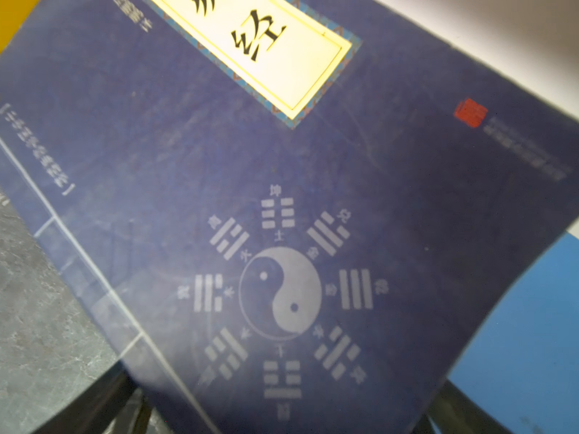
Prompt: Range to the point at column 436, row 285, in centimetres? A rough figure will do. Leave out the unit.
Response: 7

Prompt: Range to the point at column 398, row 138, in centimetres? A rough figure will do. Leave out the unit.
Response: 8

Prompt: Range to the point at column 518, row 59, in centimetres? A rough figure will do. Leave out the unit.
Response: 26

Prompt: Range to the point at column 233, row 282, in centimetres? A rough figure will do. Leave out the unit.
Response: 7

Prompt: Range to the point at column 389, row 86, in centimetres? A rough figure will do. Leave out the unit.
Response: 8

Prompt: Range to the point at column 260, row 228, in centimetres? A rough figure will do. Leave out the unit.
Response: 8

Prompt: How far does the camera sit from the point at column 389, row 366, in centimetres? A rough figure will do. Leave out the unit.
Response: 7

